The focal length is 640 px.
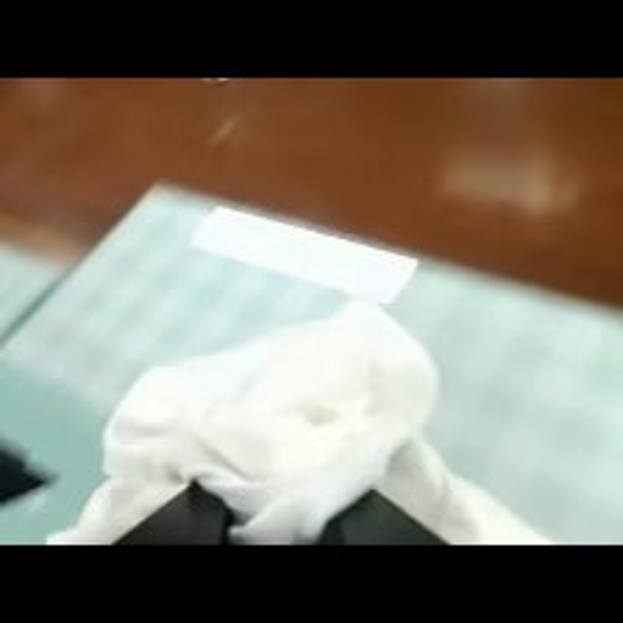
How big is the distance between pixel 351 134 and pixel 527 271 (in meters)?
0.349

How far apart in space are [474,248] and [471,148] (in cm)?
17.0

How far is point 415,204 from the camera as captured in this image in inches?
31.64

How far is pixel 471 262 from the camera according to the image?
732mm

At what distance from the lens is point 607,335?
631mm

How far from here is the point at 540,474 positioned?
1.898 ft

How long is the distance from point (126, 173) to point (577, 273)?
69.1 cm

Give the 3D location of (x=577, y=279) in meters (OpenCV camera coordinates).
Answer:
(0.328, -0.071, 0.683)

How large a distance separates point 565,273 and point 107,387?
54.5 cm

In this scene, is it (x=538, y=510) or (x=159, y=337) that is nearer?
(x=538, y=510)

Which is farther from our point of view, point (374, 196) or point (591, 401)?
point (374, 196)

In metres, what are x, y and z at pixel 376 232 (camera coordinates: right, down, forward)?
(0.134, -0.143, 0.800)

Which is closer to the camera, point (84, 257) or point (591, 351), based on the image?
point (591, 351)

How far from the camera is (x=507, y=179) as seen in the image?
78.5 centimetres

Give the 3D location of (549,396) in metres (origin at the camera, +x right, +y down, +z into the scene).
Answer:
(0.270, 0.049, 0.618)

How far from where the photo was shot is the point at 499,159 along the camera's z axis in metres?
0.806

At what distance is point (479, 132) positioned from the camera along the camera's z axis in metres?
0.843

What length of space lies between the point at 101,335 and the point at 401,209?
0.422 m

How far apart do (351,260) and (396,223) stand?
7.4 centimetres

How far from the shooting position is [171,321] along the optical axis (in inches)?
32.35

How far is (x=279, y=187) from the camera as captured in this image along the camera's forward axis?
902mm
